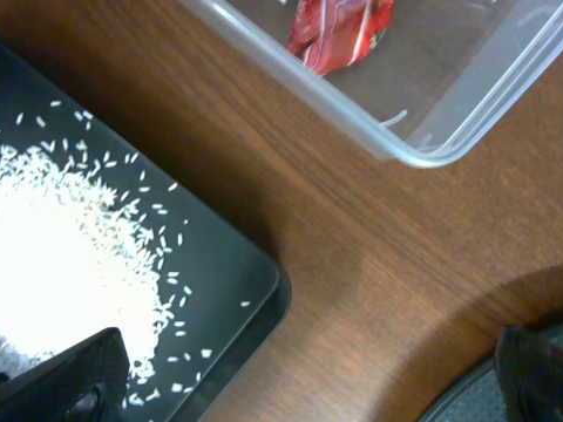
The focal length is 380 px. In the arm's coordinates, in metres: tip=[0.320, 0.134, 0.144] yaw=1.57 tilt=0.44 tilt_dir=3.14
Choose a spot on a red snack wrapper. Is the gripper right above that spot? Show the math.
Red snack wrapper: at (340, 25)
Going straight down, the gripper lands at: (311, 259)
Offset right in the image ≈ 0.015 m
Offset up in the image ≈ 0.138 m
Image right, in the arm's axes = (cos(yaw), sin(yaw)) = (cos(1.57), sin(1.57)) = (0.001, 1.000)
Image up, in the arm's axes = (-sin(yaw), cos(yaw)) = (-1.000, 0.001)
Move = offset right × image right + offset up × image up = 0.015 × (0.001, 1.000) + 0.138 × (-1.000, 0.001) = (-0.138, 0.015) m
Target = tip + move = (0.320, 0.134) + (-0.138, 0.015) = (0.182, 0.149) m
Length of the move = √((-0.138)² + 0.015²) = 0.139 m
Lined up (within 0.02 m)? 0.139 ≥ 0.02, so no
